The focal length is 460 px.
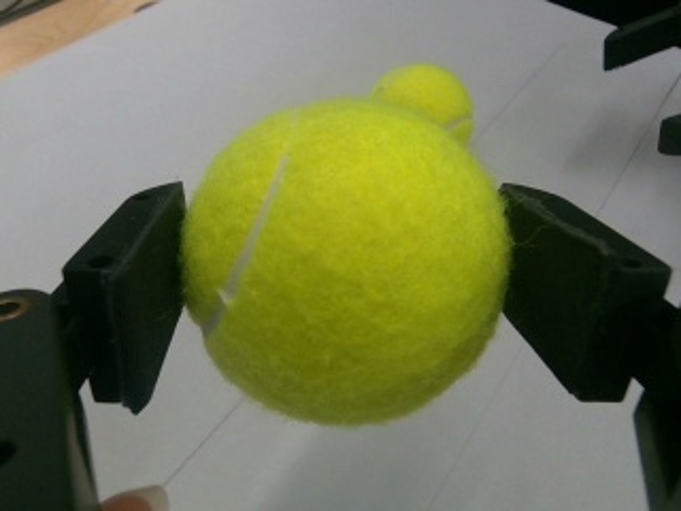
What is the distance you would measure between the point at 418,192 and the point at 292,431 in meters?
0.157

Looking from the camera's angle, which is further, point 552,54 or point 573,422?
point 552,54

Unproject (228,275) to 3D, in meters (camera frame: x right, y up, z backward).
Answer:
(-0.021, -0.004, -0.084)

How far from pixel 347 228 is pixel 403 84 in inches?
8.15

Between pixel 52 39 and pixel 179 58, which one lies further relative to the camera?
pixel 52 39

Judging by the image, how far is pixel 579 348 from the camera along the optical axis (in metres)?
0.085

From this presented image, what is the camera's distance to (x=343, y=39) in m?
0.391

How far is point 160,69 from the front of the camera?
1.126ft

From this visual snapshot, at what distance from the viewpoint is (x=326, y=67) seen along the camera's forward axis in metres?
0.365

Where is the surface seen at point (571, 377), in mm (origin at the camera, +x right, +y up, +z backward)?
(42, -23, -87)

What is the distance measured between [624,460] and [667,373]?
182mm

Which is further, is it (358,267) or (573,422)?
(573,422)

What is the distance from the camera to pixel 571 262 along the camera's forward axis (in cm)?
8.8

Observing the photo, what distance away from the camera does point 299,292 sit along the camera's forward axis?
0.262 feet

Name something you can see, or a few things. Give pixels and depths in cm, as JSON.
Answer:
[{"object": "fuzzy yellow tennis ball", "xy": [347, 258], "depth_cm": 7.9}]

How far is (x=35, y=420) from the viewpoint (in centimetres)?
5.2

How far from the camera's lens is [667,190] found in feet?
1.073

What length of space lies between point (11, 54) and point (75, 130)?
0.159 m
